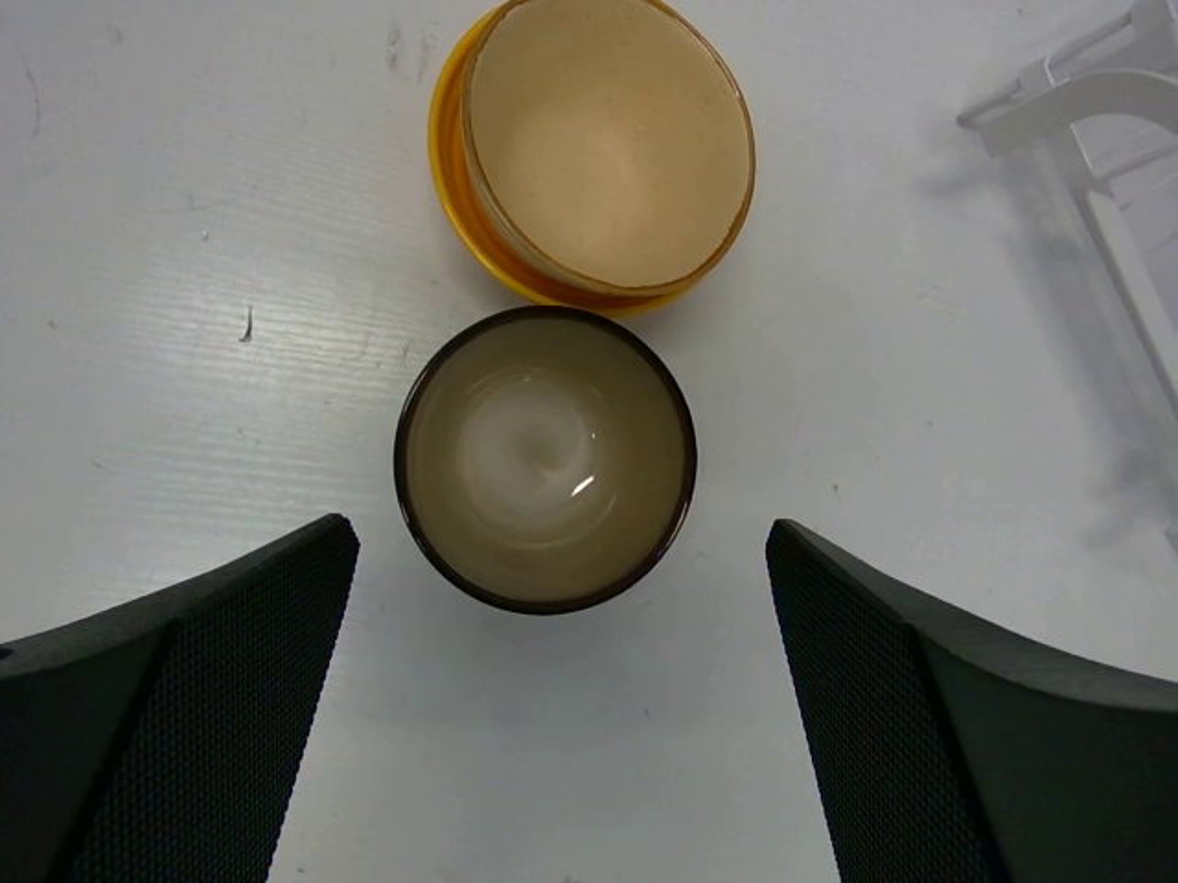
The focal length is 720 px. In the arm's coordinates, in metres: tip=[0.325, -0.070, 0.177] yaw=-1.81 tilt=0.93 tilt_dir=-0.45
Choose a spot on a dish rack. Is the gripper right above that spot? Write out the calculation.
Dish rack: pixel (1094, 105)
Going straight down, the gripper lands at: (474, 495)
Error right in the image ≈ 0.211 m
Error up in the image ≈ 0.146 m
Image right, in the arm's axes = (cos(yaw), sin(yaw)) = (cos(-1.81), sin(-1.81)) = (-0.237, -0.972)
Image up, in the arm's axes = (-sin(yaw), cos(yaw)) = (0.972, -0.237)
Move = error right * image right + error up * image up = 0.211 * (-0.237, -0.972) + 0.146 * (0.972, -0.237) = (0.092, -0.240) m
Target = tip + move = (0.325, -0.070) + (0.092, -0.240) = (0.417, -0.310) m
Distance to move = sqrt(0.092^2 + (-0.240)^2) = 0.257 m
Lined up (within 0.02 m)? 0.257 >= 0.02, so no
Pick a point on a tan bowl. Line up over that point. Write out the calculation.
Tan bowl: pixel (608, 127)
Going straight down, the gripper lands at: (474, 495)
Error right in the image ≈ 0.052 m
Error up in the image ≈ 0.155 m
Image right, in the arm's axes = (cos(yaw), sin(yaw)) = (cos(-1.81), sin(-1.81)) = (-0.237, -0.972)
Image up, in the arm's axes = (-sin(yaw), cos(yaw)) = (0.972, -0.237)
Move = error right * image right + error up * image up = 0.052 * (-0.237, -0.972) + 0.155 * (0.972, -0.237) = (0.138, -0.087) m
Target = tip + move = (0.325, -0.070) + (0.138, -0.087) = (0.463, -0.157) m
Distance to move = sqrt(0.138^2 + (-0.087)^2) = 0.163 m
Already lined up (within 0.02 m)? 0.163 >= 0.02, so no
